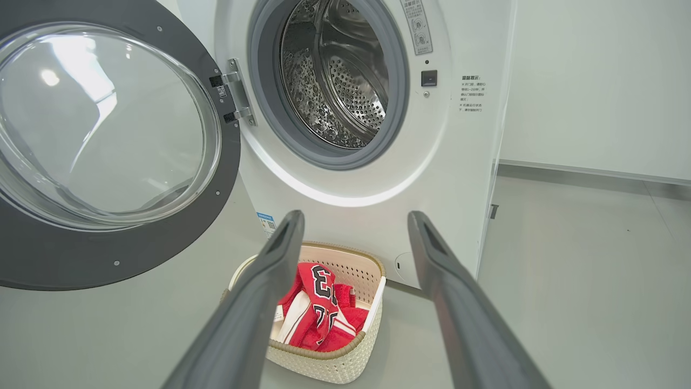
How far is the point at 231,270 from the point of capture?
85.7 centimetres

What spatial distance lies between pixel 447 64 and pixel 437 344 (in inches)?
20.13

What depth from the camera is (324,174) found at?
22.94 inches

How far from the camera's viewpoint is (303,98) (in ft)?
1.761

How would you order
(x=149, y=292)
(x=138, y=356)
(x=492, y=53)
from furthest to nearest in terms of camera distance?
(x=149, y=292), (x=138, y=356), (x=492, y=53)

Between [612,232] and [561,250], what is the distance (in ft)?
0.573

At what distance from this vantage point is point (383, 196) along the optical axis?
0.525 m

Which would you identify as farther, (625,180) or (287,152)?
(625,180)

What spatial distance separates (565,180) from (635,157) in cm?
20.8

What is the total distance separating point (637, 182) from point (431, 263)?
1249 millimetres

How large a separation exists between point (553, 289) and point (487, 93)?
1.671 ft

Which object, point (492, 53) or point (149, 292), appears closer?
point (492, 53)

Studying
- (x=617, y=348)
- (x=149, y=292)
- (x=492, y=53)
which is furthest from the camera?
(x=149, y=292)

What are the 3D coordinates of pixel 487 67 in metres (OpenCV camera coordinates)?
(0.183, -0.189, 0.327)

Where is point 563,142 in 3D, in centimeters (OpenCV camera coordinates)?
(72.7, -24.4, 84.3)

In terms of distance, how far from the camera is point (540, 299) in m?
0.579

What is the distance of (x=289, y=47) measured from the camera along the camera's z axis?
1.624ft

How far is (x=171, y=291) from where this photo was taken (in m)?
0.825

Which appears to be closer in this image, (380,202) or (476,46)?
(476,46)

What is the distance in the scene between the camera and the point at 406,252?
573 mm

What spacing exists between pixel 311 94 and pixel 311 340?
1.577ft

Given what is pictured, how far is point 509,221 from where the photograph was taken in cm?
81.7

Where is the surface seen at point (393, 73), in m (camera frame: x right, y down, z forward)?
(0.077, -0.219, 0.399)
